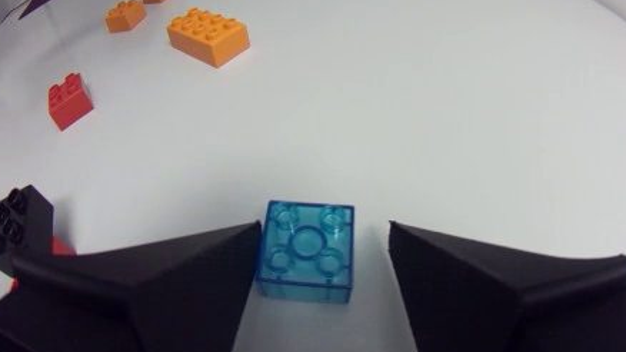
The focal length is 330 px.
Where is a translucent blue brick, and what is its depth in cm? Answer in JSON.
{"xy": [306, 241], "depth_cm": 10.7}
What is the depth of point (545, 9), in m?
0.29
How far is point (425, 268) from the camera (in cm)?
8.8
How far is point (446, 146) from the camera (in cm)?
15.8
